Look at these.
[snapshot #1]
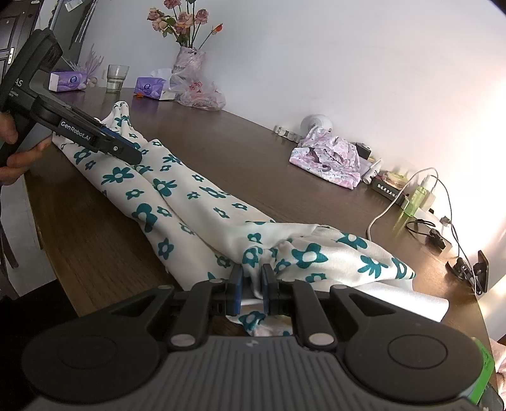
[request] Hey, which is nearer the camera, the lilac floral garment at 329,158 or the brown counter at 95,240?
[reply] The brown counter.
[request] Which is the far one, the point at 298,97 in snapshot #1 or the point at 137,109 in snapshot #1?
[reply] The point at 298,97 in snapshot #1.
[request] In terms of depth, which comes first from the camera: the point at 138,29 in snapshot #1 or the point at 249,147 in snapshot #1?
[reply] The point at 249,147 in snapshot #1.
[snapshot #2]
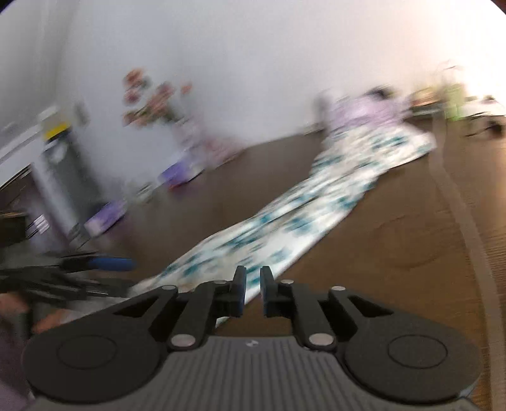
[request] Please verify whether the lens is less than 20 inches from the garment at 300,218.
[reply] Yes.
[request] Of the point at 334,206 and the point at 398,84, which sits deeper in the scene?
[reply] The point at 398,84.
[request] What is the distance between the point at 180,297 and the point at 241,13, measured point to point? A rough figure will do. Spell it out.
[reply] Thirty-seven inches.
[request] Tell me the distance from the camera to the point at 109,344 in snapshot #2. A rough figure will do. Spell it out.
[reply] Two inches.
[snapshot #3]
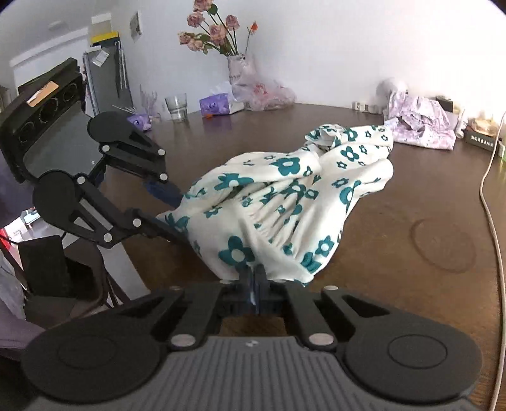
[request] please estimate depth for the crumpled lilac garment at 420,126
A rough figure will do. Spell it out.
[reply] Fifteen inches.
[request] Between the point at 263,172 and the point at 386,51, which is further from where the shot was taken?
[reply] The point at 386,51.
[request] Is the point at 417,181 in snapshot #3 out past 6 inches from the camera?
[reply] Yes.
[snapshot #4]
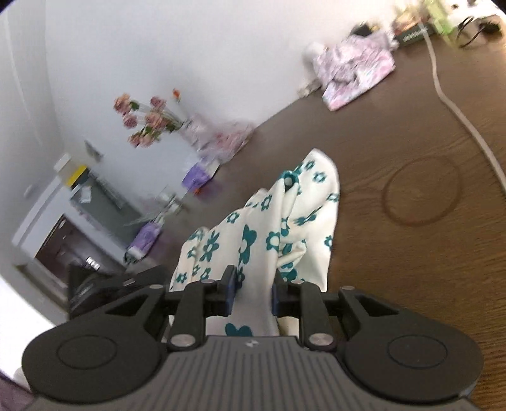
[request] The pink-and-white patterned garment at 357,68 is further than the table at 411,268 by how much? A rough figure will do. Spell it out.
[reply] Nine inches.
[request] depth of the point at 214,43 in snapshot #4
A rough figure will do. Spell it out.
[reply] Twenty-seven inches.
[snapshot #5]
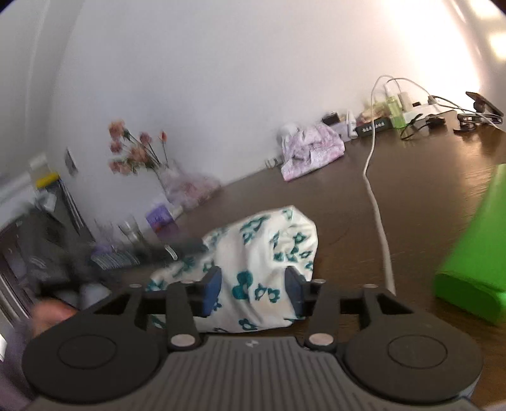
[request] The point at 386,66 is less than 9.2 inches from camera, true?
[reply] No.
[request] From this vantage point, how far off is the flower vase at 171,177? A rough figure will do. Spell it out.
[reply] Forty-four inches.
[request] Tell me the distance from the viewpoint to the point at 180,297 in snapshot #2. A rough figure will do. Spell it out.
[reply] Three inches.
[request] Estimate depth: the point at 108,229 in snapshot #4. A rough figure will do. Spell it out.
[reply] One hundred seven inches.
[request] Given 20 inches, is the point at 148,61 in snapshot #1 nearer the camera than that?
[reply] No.
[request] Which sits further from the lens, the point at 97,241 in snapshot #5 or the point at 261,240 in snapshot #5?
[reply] The point at 97,241 in snapshot #5.
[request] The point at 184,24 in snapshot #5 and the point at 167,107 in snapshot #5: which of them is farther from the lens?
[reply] The point at 167,107 in snapshot #5.
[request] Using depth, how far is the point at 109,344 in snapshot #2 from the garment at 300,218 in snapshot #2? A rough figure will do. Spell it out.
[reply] Ten inches.
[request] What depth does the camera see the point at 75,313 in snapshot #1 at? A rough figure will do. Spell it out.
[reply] Four inches.
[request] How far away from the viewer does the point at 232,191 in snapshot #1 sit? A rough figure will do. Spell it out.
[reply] Twelve inches.
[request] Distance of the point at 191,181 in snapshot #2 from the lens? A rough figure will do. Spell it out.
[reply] Thirty-three inches.
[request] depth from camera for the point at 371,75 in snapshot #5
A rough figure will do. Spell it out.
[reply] Twenty-three inches.
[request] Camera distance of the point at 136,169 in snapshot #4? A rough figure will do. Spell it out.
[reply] Seventy-one inches.
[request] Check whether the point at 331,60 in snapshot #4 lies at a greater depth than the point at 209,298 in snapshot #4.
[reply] Yes.
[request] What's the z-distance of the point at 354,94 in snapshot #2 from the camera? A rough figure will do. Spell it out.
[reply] Twenty-five inches.
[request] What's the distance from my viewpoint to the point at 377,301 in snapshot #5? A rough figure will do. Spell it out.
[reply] Three inches.
